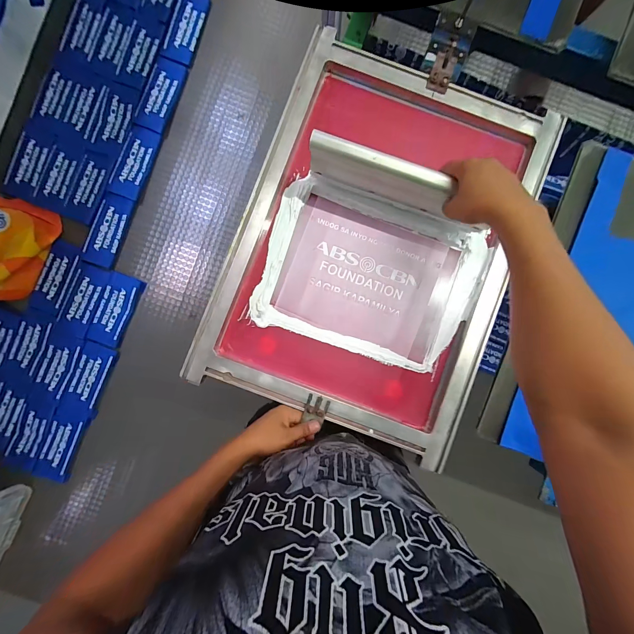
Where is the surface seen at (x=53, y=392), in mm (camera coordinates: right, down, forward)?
(-1209, 344, 1332)

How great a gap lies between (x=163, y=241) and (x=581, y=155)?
57.03 inches

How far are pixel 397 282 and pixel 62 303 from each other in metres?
1.55

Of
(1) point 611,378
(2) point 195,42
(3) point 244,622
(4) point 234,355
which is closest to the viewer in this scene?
(3) point 244,622

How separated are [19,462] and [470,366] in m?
1.83

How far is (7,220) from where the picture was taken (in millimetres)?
1092

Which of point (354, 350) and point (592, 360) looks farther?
point (354, 350)

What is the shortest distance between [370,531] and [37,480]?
1.76 metres

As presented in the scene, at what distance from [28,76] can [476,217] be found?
6.586ft

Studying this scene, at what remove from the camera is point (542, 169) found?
512 mm

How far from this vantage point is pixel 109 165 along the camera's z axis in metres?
1.34

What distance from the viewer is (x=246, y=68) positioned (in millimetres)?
1299

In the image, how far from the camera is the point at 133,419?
4.637 feet

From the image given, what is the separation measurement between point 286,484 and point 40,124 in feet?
6.31

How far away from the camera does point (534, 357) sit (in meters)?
0.30

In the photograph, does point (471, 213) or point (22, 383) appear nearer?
point (471, 213)

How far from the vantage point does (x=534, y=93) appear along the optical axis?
1.29m

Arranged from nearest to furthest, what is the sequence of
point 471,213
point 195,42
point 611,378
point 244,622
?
1. point 244,622
2. point 611,378
3. point 471,213
4. point 195,42

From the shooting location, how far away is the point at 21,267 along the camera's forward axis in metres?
1.24

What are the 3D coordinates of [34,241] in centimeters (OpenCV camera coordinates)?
(-118.6, -31.7, 122.2)

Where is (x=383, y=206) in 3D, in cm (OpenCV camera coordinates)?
(12.0, -20.0, 52.5)

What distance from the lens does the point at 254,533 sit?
9.33 inches

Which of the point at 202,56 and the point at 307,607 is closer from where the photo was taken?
the point at 307,607
